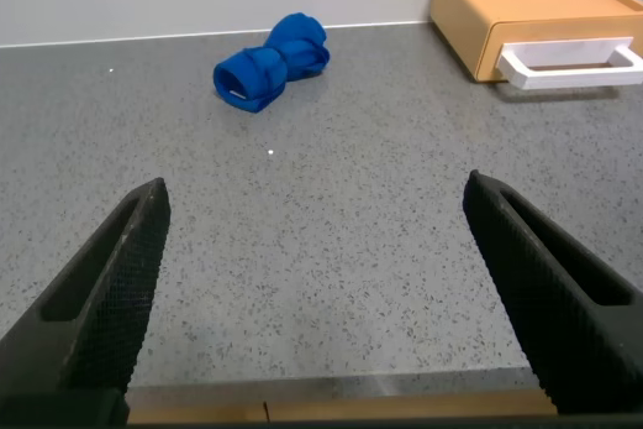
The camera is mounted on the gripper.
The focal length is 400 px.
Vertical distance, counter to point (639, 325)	7.7 inches
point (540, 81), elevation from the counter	1.4 inches
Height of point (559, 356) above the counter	7.2 inches
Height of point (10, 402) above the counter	7.9 inches
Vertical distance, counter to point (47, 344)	7.8 inches
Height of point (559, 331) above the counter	7.3 inches
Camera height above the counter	10.3 inches
